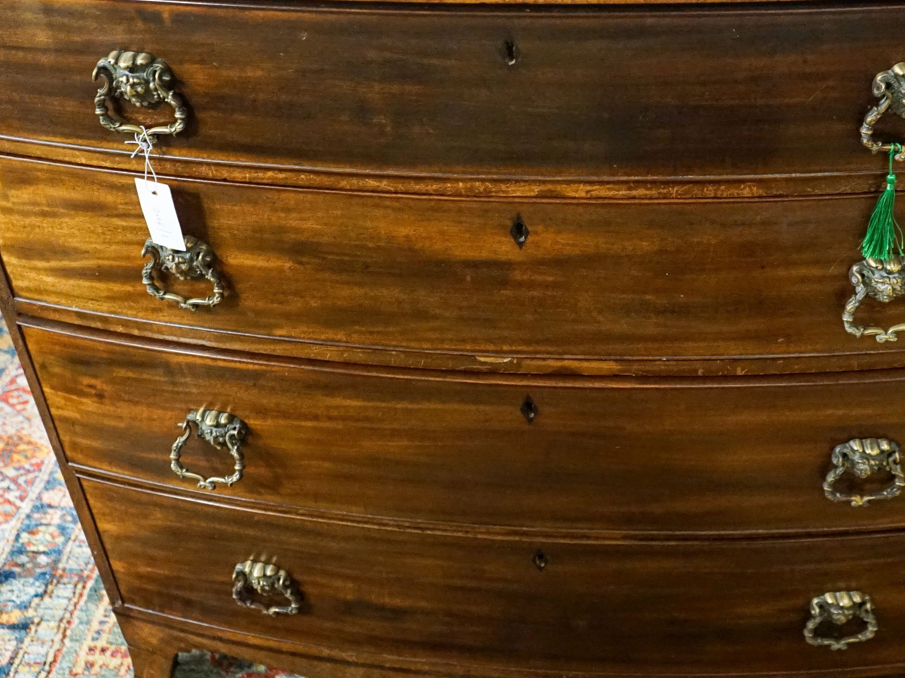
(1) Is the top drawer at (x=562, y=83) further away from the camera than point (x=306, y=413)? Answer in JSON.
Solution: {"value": false}
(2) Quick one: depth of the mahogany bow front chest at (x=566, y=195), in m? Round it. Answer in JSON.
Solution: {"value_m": 1.47}
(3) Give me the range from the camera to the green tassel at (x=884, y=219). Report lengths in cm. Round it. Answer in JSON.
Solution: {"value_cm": 147}
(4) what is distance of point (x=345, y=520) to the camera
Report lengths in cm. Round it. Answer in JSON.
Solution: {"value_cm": 172}
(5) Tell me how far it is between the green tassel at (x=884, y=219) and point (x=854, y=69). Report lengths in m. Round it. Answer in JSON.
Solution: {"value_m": 0.14}
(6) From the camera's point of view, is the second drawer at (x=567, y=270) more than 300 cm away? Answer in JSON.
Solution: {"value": false}
